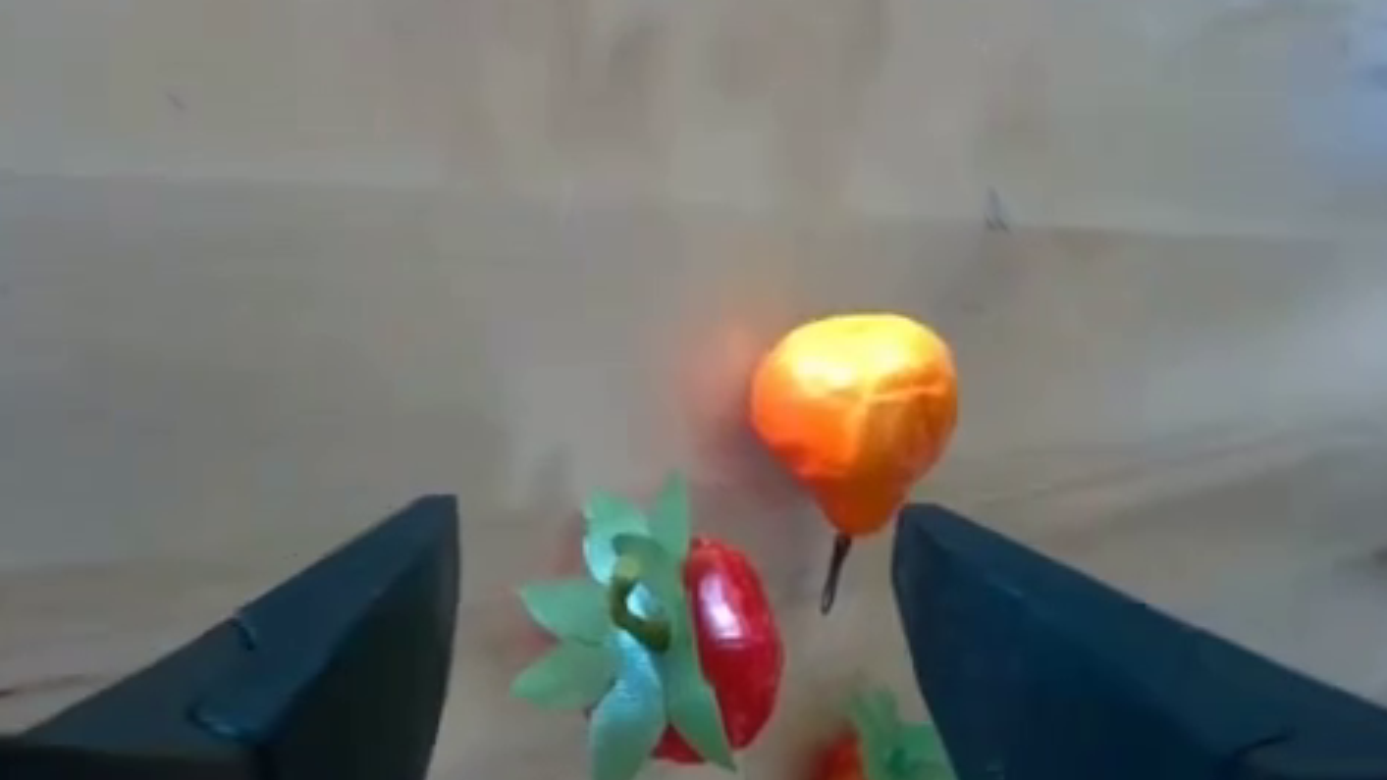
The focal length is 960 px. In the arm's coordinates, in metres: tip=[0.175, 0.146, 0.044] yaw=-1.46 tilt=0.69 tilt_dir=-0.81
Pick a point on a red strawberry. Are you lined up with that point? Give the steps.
Red strawberry: at (696, 651)
Spot straight below the gripper: (507, 525)
Error right in the picture ≈ 0.019 m
Error up in the picture ≈ -0.017 m
Picture right, in the arm's axes = (cos(yaw), sin(yaw)) = (cos(-1.46), sin(-1.46)) = (0.111, -0.994)
Picture up, in the arm's axes = (-sin(yaw), cos(yaw)) = (0.994, 0.111)
Move = error right × picture right + error up × picture up = 0.019 × (0.111, -0.994) + (-0.017) × (0.994, 0.111) = (-0.015, -0.021) m
New position = tip + move = (0.175, 0.146) + (-0.015, -0.021) = (0.160, 0.125) m
Length of the move = √((-0.015)² + (-0.021)²) = 0.026 m
Lined up (within 0.02 m)? 0.026 ≥ 0.02, so no
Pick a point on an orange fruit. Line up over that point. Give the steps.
Orange fruit: at (852, 416)
Spot straight below the gripper: (507, 525)
Error right in the picture ≈ 0.044 m
Error up in the picture ≈ 0.016 m
Picture right, in the arm's axes = (cos(yaw), sin(yaw)) = (cos(-1.46), sin(-1.46)) = (0.111, -0.994)
Picture up, in the arm's axes = (-sin(yaw), cos(yaw)) = (0.994, 0.111)
Move = error right × picture right + error up × picture up = 0.044 × (0.111, -0.994) + 0.016 × (0.994, 0.111) = (0.021, -0.042) m
New position = tip + move = (0.175, 0.146) + (0.021, -0.042) = (0.196, 0.104) m
Length of the move = √(0.021² + (-0.042)²) = 0.047 m
Lined up before the move (within 0.02 m)? 0.047 ≥ 0.02, so no
